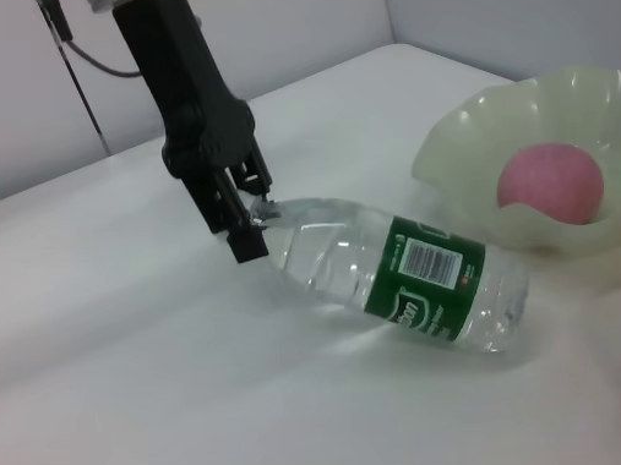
Which one is more in the foreground, the surface at [102, 59] or the surface at [244, 129]?
The surface at [244, 129]

How far does the camera sit from the surface at [567, 296]?
45.8 centimetres

Which is further off, the surface at [288, 255] or the surface at [617, 454]?
The surface at [288, 255]

The surface at [609, 102] — depth?
57.5 centimetres

Range to the surface at [483, 122]?
58.4 centimetres

